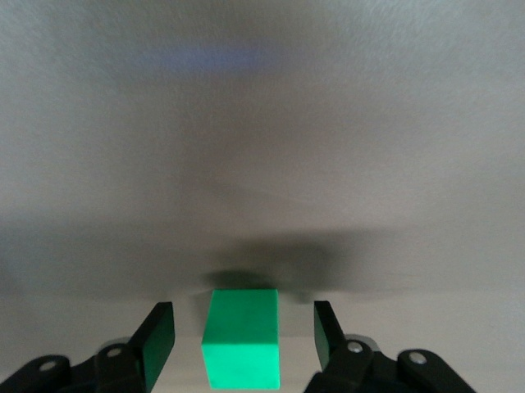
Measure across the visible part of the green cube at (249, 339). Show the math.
Real span ≈ 3.5 cm
Edges: (203, 339), (278, 339)
Span in the image = 278 - 203 = 75 px
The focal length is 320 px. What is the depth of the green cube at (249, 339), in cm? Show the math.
Depth = focal length · real span / span in the image = 320 · 3.5 / 75 = 14.9 cm
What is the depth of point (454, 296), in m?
0.168
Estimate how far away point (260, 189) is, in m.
0.141
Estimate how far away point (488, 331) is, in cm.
18.0
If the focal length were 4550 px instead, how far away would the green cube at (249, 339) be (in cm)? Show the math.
Depth = focal length · real span / span in the image = 4550 · 3.5 / 75 = 212.3 cm
